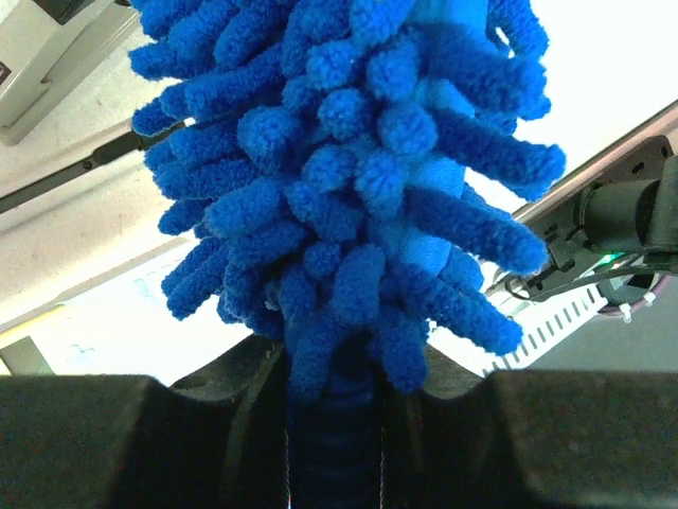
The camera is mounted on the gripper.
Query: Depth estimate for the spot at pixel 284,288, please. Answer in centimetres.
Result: Approximately 8.8 centimetres
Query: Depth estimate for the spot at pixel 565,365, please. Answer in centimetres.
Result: Approximately 40.3 centimetres
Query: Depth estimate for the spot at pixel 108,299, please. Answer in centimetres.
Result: Approximately 28.8 centimetres
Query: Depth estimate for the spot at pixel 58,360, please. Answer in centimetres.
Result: Approximately 28.4 centimetres
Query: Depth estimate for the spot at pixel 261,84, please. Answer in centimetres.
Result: Approximately 8.6 centimetres
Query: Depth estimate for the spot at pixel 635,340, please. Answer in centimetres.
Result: Approximately 42.1 centimetres
